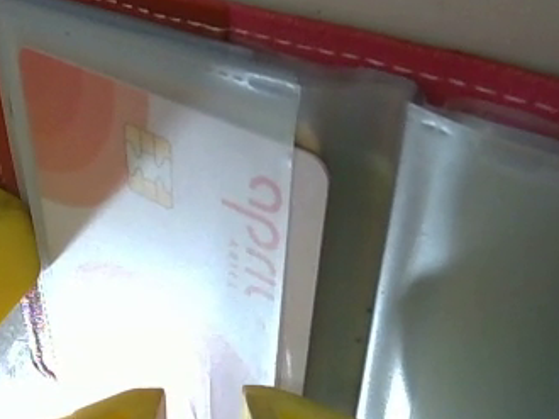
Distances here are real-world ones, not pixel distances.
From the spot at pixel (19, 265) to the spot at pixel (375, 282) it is 7.1 cm.
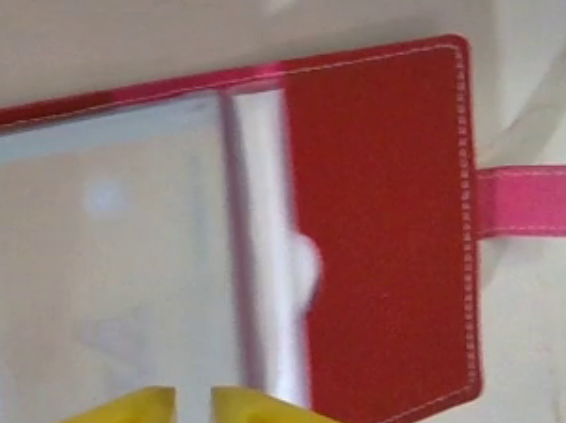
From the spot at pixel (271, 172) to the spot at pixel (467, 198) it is 6.5 cm.
